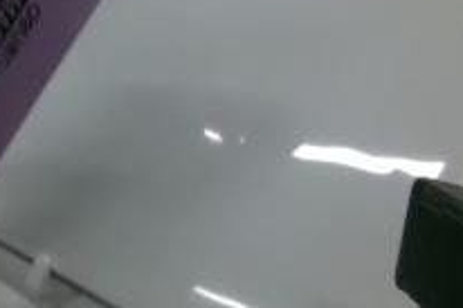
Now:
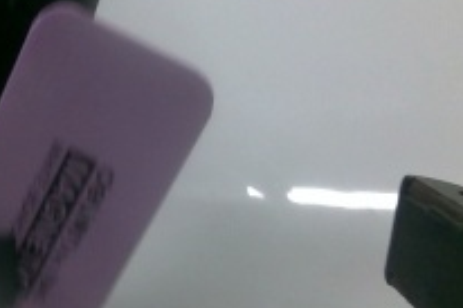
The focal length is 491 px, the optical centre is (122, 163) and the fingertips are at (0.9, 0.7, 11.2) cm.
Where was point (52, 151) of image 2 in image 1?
out of view
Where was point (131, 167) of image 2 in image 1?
[54, 6]
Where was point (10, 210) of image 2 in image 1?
out of view
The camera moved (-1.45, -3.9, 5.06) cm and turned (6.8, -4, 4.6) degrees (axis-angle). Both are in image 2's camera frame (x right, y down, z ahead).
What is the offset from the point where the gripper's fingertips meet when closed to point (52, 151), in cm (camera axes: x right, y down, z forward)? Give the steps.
In image 1: out of view, so can't triangulate
Estimated depth ≈ 12.6 cm
Right of the camera = (x − centre x) × depth ÷ focal length = (52 − 122) × 12.6 ÷ 491 = -1.8 cm
Down from the camera = (y − centre y) × depth ÷ focal length = (151 − 163) × 12.6 ÷ 491 = -0.3 cm
Offset = (right, down, depth) − fingertips = (-1.8, -0.3, 12.6) − (0.9, 0.7, 11.2) = (-2.7, -1.0, 1.4) cm
Between the fingers? no
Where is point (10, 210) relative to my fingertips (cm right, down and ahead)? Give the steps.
In image 1: out of view, so can't triangulate
Estimated depth ≈ 13.0 cm
Right of the camera = (x − centre x) × depth ÷ focal length = (10 − 122) × 13.0 ÷ 491 = -3.0 cm
Down from the camera = (y − centre y) × depth ÷ focal length = (210 − 163) × 13.0 ÷ 491 = 1.2 cm
Offset = (right, down, depth) − fingertips = (-3.0, 1.2, 13.0) − (0.9, 0.7, 11.2) = (-3.9, 0.5, 1.8) cm
Between the fingers? no
